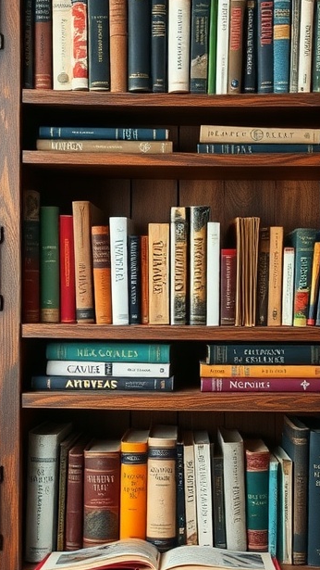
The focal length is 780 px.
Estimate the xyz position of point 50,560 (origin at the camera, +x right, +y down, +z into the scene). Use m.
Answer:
(-0.25, 0.62, 1.76)

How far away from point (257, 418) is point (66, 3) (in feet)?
3.73

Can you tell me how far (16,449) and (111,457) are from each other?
22 cm

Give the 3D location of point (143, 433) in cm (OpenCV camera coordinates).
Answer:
(-4, 37, 198)

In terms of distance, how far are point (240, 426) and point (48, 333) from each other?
2.05ft

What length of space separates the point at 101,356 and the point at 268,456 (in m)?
0.45

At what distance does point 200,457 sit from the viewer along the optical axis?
1816mm

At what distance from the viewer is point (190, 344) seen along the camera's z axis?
2.05 metres

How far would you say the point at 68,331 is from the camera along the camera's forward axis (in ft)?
5.80

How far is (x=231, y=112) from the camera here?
1.89m

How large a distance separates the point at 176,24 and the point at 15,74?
0.38 meters

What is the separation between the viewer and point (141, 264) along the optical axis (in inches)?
71.4

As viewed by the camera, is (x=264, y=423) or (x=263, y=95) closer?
(x=263, y=95)

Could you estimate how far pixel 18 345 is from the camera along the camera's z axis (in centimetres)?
175

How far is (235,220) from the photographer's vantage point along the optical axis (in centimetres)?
183

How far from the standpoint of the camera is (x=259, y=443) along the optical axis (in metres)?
1.93

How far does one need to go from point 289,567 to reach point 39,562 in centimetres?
57

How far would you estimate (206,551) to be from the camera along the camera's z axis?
1.79 meters

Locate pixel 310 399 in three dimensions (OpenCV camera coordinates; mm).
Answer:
(335, 254, 1745)
